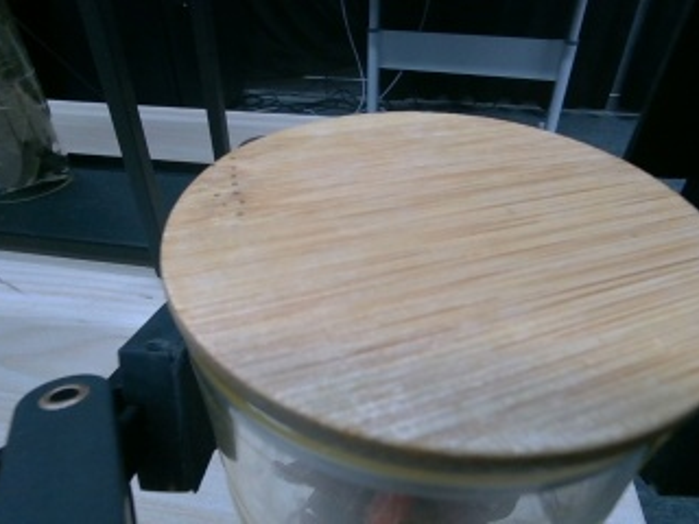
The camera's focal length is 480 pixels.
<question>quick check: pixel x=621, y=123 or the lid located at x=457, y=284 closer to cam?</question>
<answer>the lid located at x=457, y=284</answer>
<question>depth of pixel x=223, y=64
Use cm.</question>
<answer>202.9 cm</answer>
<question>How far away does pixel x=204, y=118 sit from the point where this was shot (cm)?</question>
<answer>50.6 cm</answer>
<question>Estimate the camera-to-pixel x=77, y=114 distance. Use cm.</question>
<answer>52.1 cm</answer>
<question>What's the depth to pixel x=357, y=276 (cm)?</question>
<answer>6.5 cm</answer>
